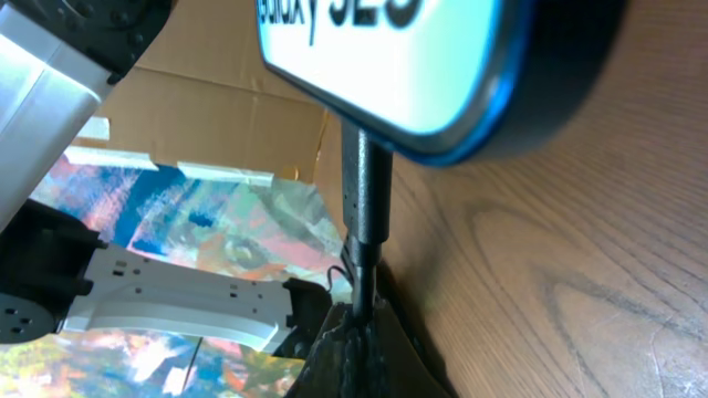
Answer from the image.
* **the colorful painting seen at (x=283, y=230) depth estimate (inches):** 40.9
